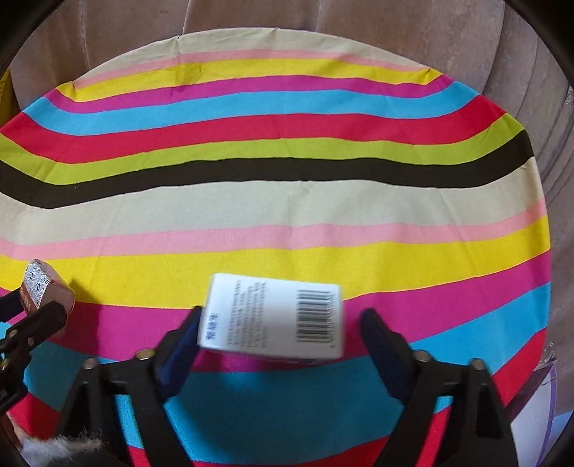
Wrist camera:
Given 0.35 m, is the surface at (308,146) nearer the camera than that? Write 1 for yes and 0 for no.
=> 1
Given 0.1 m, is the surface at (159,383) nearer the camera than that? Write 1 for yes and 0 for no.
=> 1
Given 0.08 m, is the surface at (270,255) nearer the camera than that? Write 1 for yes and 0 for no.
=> 0
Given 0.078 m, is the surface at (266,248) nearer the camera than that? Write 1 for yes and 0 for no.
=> 0
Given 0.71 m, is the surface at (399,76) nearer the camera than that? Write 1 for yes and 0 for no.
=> 1
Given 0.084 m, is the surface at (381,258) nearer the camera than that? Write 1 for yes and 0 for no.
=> 0
